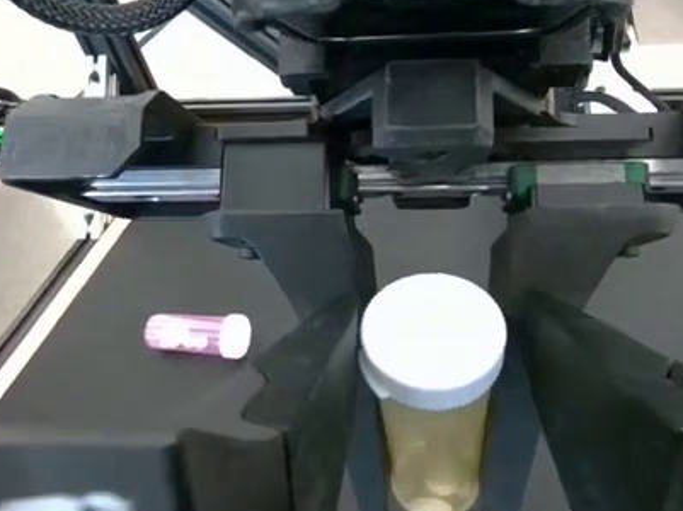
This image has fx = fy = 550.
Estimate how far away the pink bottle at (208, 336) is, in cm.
36.2
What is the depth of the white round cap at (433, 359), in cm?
10.3
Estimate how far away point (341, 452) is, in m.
0.09
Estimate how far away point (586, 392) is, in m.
0.08
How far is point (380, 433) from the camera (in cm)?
11.3
